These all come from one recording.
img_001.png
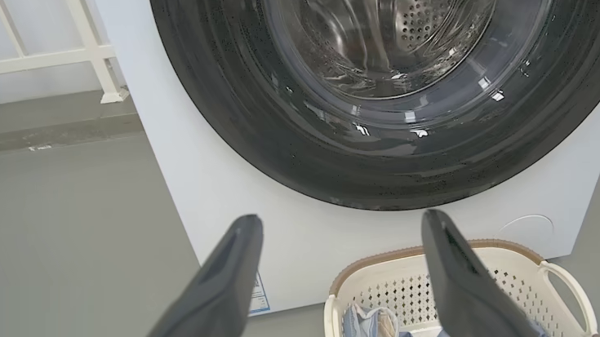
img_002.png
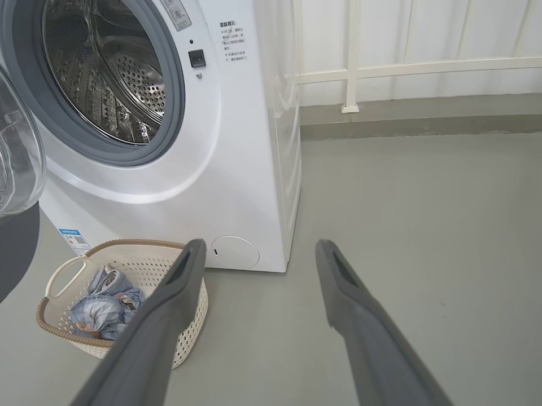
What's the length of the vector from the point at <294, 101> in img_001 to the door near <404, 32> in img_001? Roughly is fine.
Around 16 centimetres
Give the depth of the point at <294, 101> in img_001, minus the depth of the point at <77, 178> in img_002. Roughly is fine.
-13 centimetres
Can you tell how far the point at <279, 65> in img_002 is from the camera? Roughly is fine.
Around 47 centimetres
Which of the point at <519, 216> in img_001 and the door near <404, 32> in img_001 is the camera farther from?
The point at <519, 216> in img_001
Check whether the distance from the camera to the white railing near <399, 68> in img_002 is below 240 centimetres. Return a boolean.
True
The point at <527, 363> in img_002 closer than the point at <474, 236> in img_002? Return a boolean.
True
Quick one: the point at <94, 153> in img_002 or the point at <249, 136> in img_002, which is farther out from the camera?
The point at <94, 153> in img_002
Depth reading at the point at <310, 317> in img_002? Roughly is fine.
Around 54 centimetres
